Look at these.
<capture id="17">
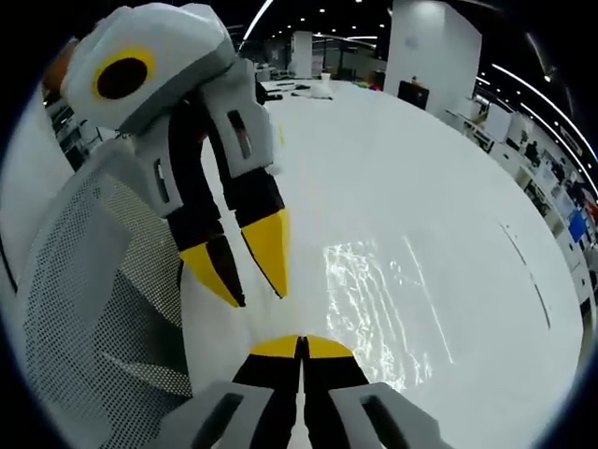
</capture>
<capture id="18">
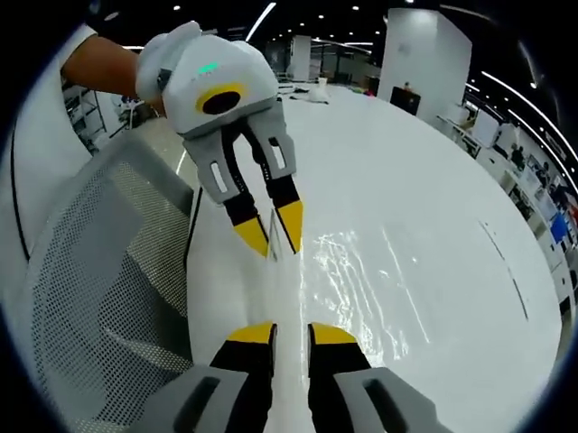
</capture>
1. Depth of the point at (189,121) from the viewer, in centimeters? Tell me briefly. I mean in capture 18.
Approximately 9.2 centimeters.
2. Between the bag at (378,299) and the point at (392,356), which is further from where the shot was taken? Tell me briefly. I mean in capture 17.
The bag at (378,299) is further.
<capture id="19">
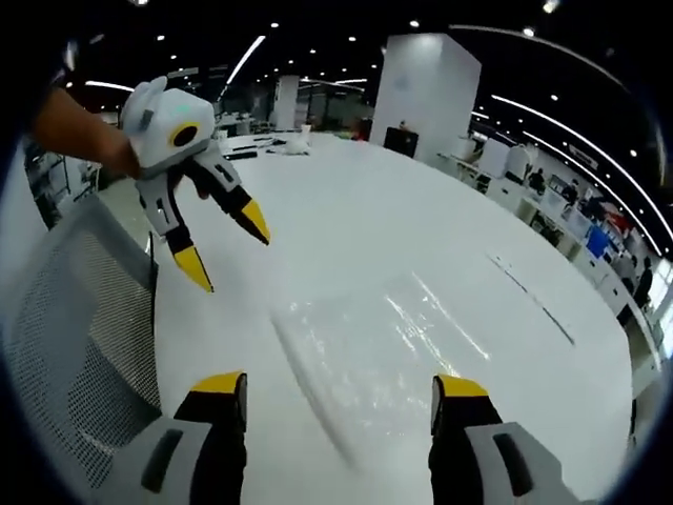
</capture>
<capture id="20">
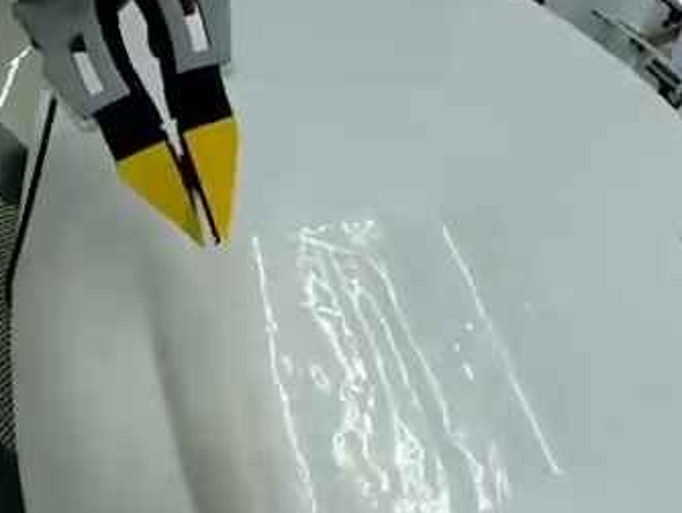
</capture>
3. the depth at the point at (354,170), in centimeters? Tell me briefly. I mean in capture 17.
Around 31.4 centimeters.
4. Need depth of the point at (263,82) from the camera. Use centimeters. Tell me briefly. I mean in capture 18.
Depth: 8.7 centimeters.
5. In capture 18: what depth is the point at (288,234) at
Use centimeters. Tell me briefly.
It's 16.4 centimeters away.
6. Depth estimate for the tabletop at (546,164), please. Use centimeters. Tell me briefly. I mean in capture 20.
Somewhere near 35.6 centimeters.
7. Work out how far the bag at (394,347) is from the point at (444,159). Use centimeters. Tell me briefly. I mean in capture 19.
About 257.5 centimeters apart.
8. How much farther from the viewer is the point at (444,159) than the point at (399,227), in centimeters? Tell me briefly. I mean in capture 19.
Estimated 168.3 centimeters.
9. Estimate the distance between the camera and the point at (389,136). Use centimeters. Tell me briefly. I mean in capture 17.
Estimated at 43.7 centimeters.
